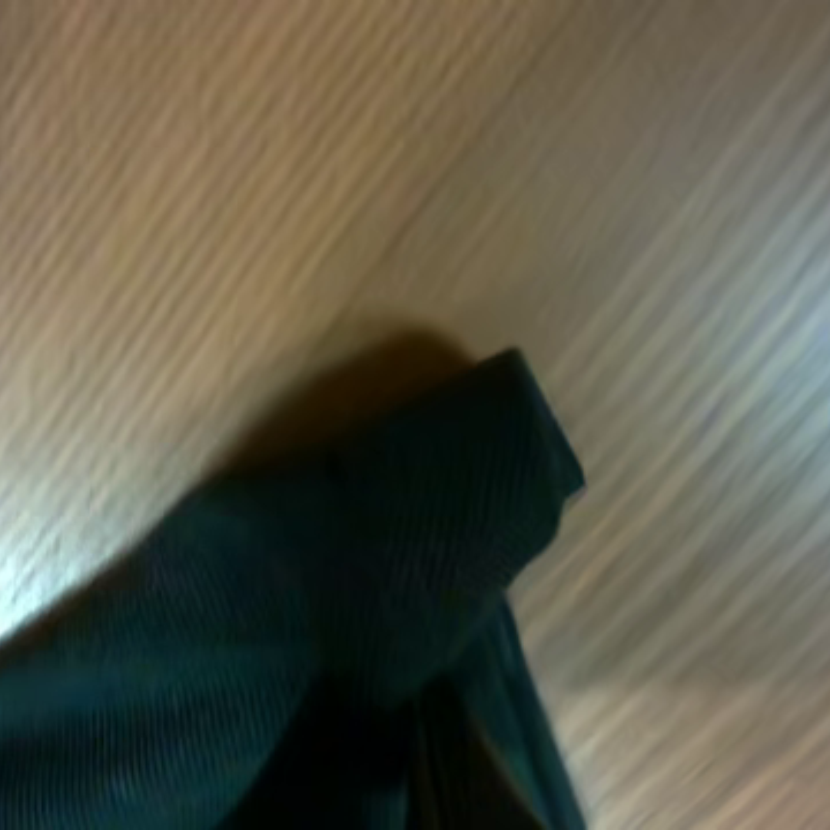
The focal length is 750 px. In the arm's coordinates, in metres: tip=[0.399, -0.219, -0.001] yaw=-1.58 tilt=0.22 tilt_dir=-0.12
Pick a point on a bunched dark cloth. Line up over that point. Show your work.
Bunched dark cloth: at (337, 623)
Going straight down, the gripper lands at: (375, 664)
Error right in the image ≈ -0.004 m
Error up in the image ≈ 0.008 m
Image right, in the arm's axes = (cos(yaw), sin(yaw)) = (cos(-1.58), sin(-1.58)) = (-0.009, -1.000)
Image up, in the arm's axes = (-sin(yaw), cos(yaw)) = (1.000, -0.009)
Move = error right × image right + error up × image up = -0.004 × (-0.009, -1.000) + 0.008 × (1.000, -0.009) = (0.008, 0.004) m
Goal = tip + move = (0.399, -0.219) + (0.008, 0.004) = (0.407, -0.215) m
Length of the move = √(0.008² + 0.004²) = 0.009 m
Lined up before moving (within 0.02 m)? 0.009 < 0.02, so yes
